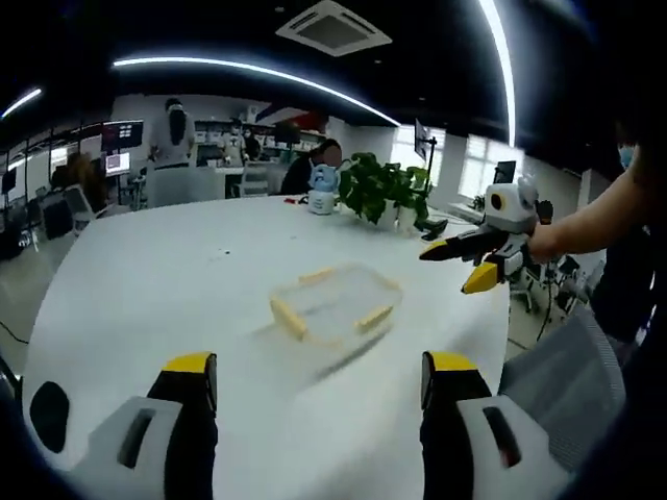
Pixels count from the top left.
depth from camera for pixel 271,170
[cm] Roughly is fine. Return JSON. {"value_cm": 283}
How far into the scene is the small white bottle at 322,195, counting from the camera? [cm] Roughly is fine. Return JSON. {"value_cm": 92}
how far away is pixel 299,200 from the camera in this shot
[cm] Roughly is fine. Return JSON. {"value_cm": 112}
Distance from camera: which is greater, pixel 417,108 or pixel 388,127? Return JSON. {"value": "pixel 388,127"}
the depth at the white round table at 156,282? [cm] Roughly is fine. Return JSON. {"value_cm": 32}
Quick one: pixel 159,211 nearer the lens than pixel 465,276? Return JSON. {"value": false}
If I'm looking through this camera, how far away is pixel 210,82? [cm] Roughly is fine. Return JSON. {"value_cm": 335}
